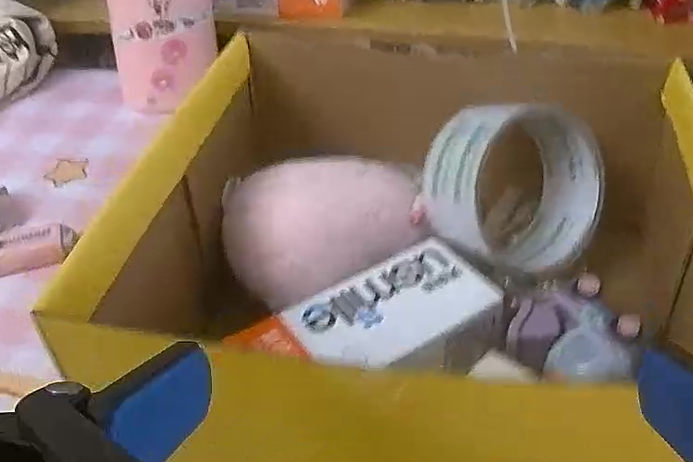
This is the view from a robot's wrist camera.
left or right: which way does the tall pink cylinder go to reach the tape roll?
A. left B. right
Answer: B
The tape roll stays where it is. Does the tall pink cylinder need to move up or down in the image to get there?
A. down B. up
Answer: A
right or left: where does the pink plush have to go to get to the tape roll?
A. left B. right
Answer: B
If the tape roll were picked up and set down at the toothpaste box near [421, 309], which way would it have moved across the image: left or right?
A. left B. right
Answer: A
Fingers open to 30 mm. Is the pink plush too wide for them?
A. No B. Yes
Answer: B
